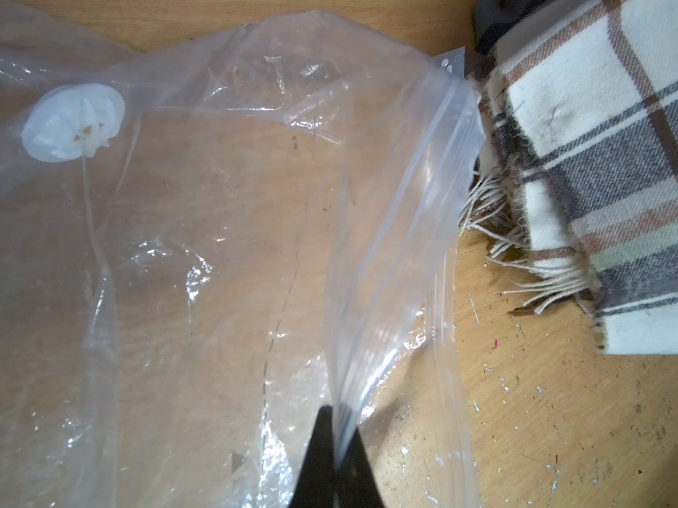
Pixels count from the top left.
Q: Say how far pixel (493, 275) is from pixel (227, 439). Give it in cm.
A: 30.6 centimetres
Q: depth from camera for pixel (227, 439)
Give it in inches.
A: 8.4 inches
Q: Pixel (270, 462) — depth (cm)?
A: 21.9 centimetres
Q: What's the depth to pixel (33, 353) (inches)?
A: 7.0 inches
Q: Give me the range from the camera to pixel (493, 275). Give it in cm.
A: 33.2 centimetres
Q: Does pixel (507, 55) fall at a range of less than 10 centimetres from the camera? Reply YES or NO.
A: NO
